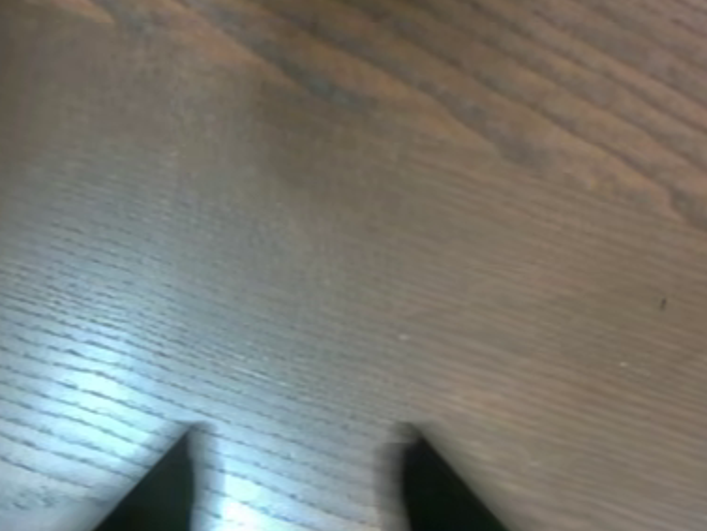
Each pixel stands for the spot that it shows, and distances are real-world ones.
What's the length of the vector from pixel (312, 27) to pixel (156, 284)? The vector from pixel (312, 27) to pixel (156, 284) has a length of 11.8 centimetres.
what's the real distance pixel (460, 42) to pixel (689, 231) The estimated distance from pixel (689, 231) to pixel (460, 42) is 13.2 centimetres.
Calculate the distance from pixel (293, 21) to pixel (668, 231). The estimated distance from pixel (668, 231) to pixel (293, 21) is 18.4 centimetres.
What's the camera depth reading for pixel (312, 27)? The z-distance from the camera to pixel (312, 27) is 23.4 centimetres.
Let me know the depth of pixel (285, 276). The range from the camera to pixel (285, 276) is 24.7 centimetres.
i need the depth for pixel (460, 42) The distance between the lens and pixel (460, 42) is 24.7 centimetres.
